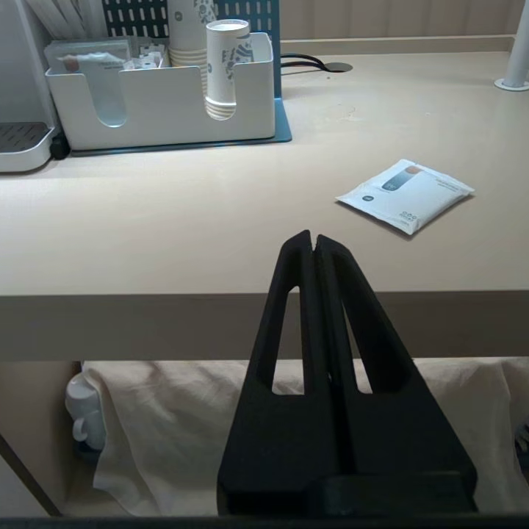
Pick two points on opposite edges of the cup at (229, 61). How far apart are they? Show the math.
Real size ≈ 5.4 cm
Opposite edges: (207, 61), (252, 61)
Size in pixels = 252 - 207 = 45 px
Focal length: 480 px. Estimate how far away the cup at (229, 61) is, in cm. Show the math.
Depth = focal length * real size / size in pixels = 480 * 5.4 / 45 = 57.6 cm
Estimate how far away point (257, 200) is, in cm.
53.1
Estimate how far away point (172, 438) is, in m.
0.76
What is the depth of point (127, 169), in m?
0.60
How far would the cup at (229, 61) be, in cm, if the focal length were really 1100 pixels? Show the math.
Depth = focal length * real size / size in pixels = 1100 * 5.4 / 45 = 132.0 cm
